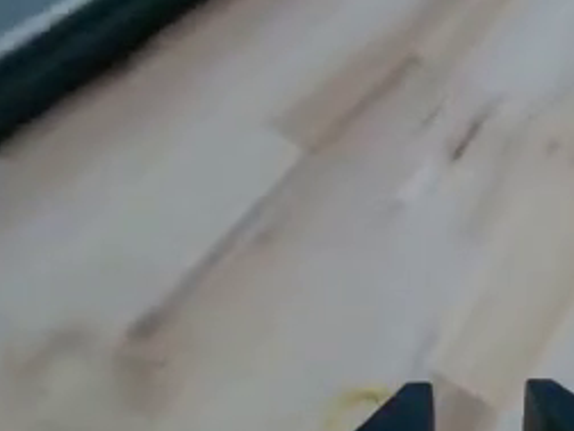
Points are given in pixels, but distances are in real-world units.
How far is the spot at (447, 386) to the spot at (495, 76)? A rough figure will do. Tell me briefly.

~0.18 metres

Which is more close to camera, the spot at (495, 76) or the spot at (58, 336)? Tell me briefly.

The closer one is the spot at (58, 336).

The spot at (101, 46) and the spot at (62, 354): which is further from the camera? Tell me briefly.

Farther: the spot at (101, 46)

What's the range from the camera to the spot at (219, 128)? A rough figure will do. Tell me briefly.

I'd estimate 0.34 metres.

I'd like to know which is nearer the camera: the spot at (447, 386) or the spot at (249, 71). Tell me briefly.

The spot at (447, 386) sits closer.

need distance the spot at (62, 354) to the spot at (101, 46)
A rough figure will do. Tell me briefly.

About 0.14 metres, straight-line.

